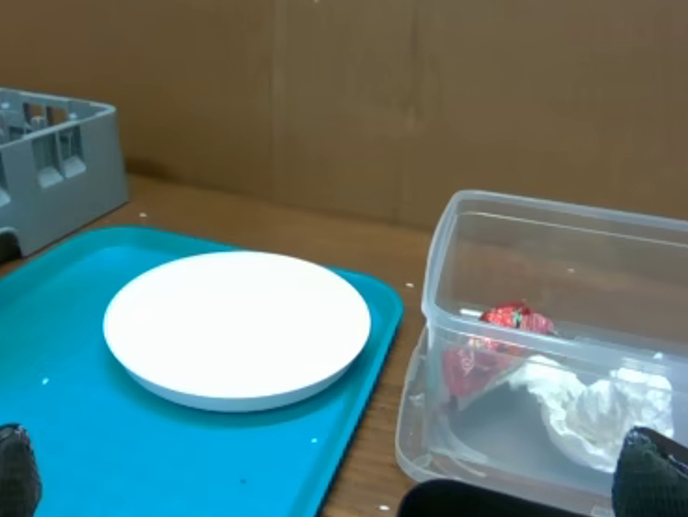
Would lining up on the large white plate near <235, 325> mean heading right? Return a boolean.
false
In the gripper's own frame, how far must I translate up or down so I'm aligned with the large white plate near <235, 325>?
Down by 0.172 metres.
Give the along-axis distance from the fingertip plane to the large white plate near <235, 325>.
0.305 metres.
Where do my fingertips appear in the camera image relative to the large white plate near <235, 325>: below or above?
Below.
